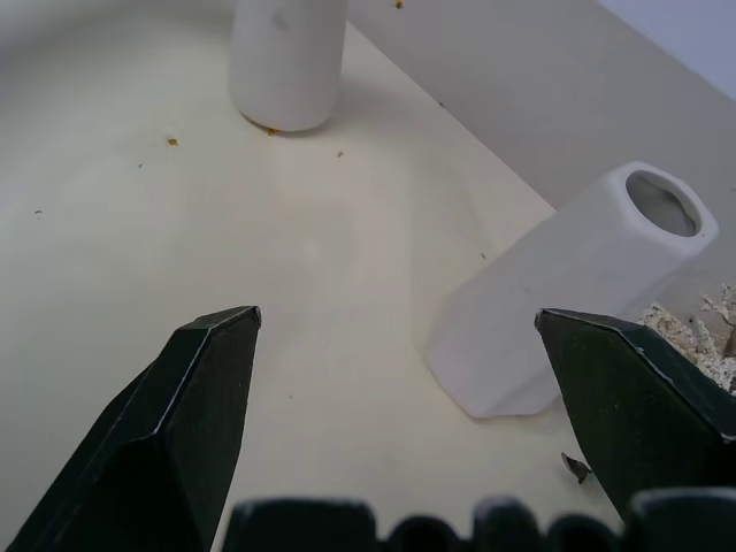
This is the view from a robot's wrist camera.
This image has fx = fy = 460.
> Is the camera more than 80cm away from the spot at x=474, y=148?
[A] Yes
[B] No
[B]
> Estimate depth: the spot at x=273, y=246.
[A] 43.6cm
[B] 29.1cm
[B]
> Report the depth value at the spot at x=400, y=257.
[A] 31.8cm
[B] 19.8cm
[A]
